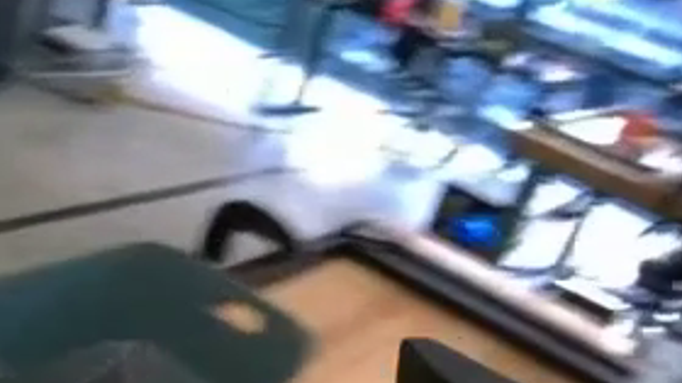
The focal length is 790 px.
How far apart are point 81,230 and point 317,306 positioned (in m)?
2.01

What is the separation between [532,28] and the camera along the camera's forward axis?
14.092 ft

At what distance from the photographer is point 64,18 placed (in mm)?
4552

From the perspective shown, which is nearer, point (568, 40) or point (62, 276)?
point (62, 276)

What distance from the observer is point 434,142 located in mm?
4581

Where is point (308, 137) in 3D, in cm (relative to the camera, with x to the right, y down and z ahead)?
(-20.6, -30.0, 455.6)

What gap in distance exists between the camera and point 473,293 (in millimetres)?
847

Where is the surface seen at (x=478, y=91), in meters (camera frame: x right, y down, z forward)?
(0.702, -0.526, 4.461)

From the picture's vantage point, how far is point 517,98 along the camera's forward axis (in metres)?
4.39

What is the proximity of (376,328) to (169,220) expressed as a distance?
2.26 meters

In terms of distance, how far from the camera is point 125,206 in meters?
2.83

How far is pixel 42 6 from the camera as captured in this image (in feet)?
13.32

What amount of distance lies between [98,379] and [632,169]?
209.9 cm

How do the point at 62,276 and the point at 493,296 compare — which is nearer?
the point at 62,276

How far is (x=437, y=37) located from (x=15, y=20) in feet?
7.33

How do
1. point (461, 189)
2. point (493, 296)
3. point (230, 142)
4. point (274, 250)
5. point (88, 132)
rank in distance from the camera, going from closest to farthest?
point (274, 250)
point (493, 296)
point (461, 189)
point (88, 132)
point (230, 142)

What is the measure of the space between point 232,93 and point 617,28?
6.657ft

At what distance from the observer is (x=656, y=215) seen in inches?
77.27

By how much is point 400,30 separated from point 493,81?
58.4cm

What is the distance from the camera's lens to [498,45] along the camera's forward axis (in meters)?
4.38

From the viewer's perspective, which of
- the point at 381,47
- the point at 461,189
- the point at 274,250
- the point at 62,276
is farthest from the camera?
the point at 381,47

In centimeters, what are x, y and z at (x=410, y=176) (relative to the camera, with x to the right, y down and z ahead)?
(36.1, -7.6, 458.7)

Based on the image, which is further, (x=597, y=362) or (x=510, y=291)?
(x=510, y=291)
